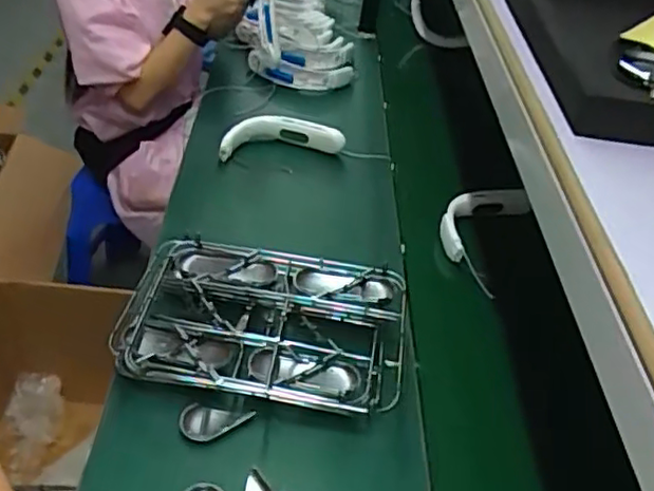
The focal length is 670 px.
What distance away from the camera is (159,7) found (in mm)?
1281

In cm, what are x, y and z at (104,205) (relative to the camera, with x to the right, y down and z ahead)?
(-51.6, -9.3, 154.7)

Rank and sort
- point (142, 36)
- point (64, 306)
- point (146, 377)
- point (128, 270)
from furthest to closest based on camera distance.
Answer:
point (128, 270) > point (64, 306) > point (142, 36) > point (146, 377)

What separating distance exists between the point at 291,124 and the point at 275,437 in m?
0.641

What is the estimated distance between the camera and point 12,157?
170.9 centimetres

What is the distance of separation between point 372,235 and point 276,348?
16.37 inches

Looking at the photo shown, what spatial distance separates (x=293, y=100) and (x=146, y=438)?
36.40 inches

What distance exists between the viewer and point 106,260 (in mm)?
1943

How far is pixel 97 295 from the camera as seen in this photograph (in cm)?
143.6

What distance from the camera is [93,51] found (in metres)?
1.204

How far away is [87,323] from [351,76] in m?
0.806

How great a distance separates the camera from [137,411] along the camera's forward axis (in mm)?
806

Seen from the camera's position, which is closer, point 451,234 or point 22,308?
point 451,234

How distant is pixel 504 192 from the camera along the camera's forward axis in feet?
3.907

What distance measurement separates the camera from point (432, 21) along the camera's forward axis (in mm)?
1787

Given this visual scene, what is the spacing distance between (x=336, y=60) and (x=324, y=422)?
0.967 meters

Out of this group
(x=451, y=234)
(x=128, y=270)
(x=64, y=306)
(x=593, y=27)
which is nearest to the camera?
(x=593, y=27)

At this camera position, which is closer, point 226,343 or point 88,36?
point 226,343

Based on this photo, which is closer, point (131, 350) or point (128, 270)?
point (131, 350)

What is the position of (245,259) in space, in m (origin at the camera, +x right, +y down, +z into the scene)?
(-0.113, 0.019, 0.928)

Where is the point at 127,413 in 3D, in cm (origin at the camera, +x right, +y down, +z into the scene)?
(-24.0, 20.2, 80.5)

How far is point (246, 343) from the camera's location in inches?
33.60

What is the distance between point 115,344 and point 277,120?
589 mm
